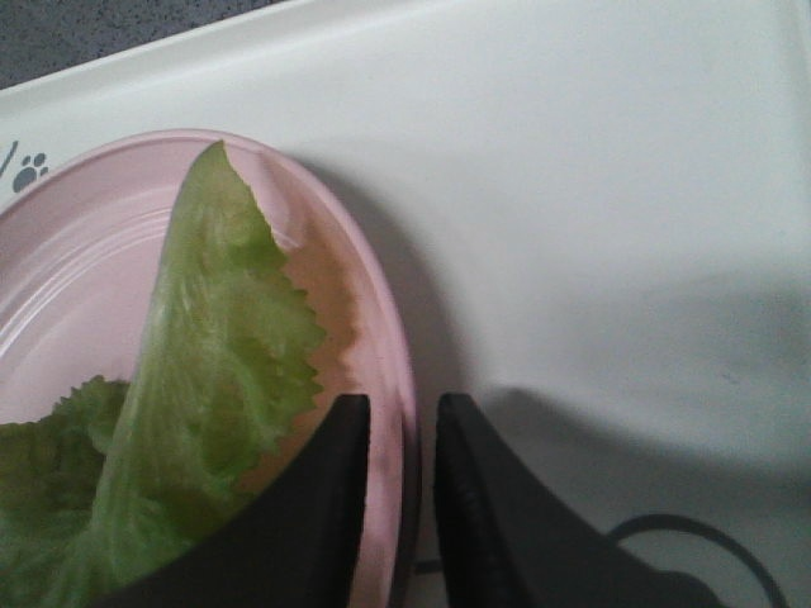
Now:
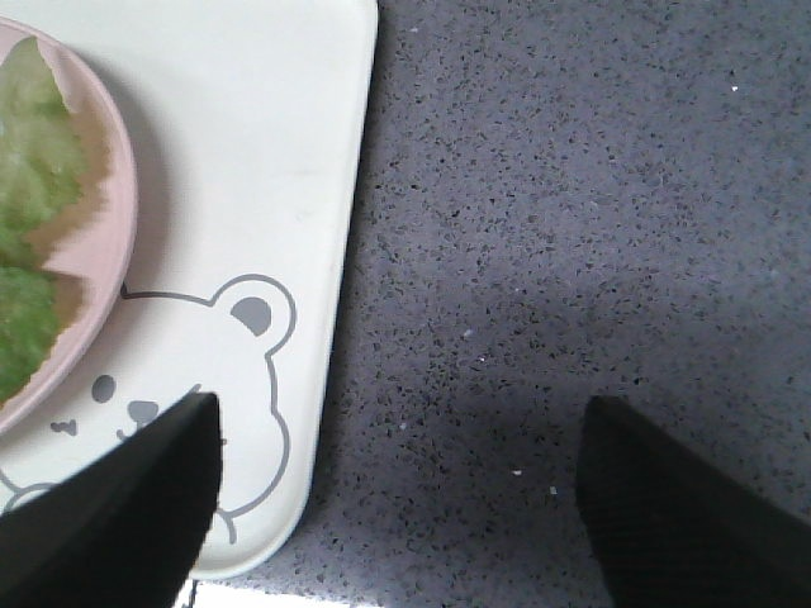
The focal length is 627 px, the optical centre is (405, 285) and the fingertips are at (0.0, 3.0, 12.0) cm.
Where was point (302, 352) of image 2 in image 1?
out of view
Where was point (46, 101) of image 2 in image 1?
[247, 241]
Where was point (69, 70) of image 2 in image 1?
[281, 183]
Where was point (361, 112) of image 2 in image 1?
out of view
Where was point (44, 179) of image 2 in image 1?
[260, 373]
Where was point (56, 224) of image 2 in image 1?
[285, 456]
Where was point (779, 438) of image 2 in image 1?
out of view
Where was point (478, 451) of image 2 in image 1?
out of view
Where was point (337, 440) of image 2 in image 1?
out of view
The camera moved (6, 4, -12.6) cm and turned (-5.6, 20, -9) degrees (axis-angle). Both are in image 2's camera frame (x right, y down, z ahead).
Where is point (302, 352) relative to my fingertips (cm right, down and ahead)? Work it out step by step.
Match in image 1: out of view, so can't triangulate
Depth by eye: about 24.9 cm
Right of the camera = (x - centre x) * depth / focal length = (302 - 405) * 24.9 / 627 = -4.1 cm
Down from the camera = (y - centre y) * depth / focal length = (352 - 285) * 24.9 / 627 = 2.7 cm
Offset = (right, down, depth) - fingertips = (-4.1, 2.7, 24.9) - (0.0, 3.0, 12.0) = (-4.1, -0.3, 12.9) cm
Between the fingers? no
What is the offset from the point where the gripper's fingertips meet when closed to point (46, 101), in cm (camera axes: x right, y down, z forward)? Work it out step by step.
Match in image 1: (247, 241)
Lens distortion: too large to triangulate
Depth by eye: about 25.0 cm
Right of the camera = (x - centre x) * depth / focal length = (46 - 405) * 25.0 / 627 = -14.3 cm
Down from the camera = (y - centre y) * depth / focal length = (101 - 285) * 25.0 / 627 = -7.3 cm
Offset = (right, down, depth) - fingertips = (-14.3, -7.3, 25.0) - (0.0, 3.0, 12.0) = (-14.3, -10.3, 13.0) cm
Between the fingers? no
